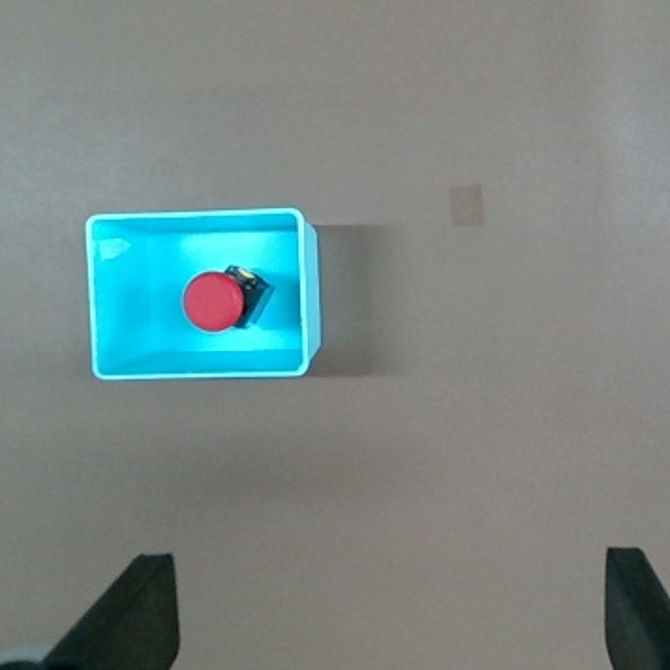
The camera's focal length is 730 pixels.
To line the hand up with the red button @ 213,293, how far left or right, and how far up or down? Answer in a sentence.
Translate 13.2 cm to the left and 3.7 cm up.
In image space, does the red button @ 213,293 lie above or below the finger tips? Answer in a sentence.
The red button @ 213,293 appears above the finger tips in the image.
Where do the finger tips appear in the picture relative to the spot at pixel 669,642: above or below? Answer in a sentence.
In the picture, the finger tips are above the spot at pixel 669,642.
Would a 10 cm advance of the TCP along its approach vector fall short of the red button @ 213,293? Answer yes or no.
Yes.
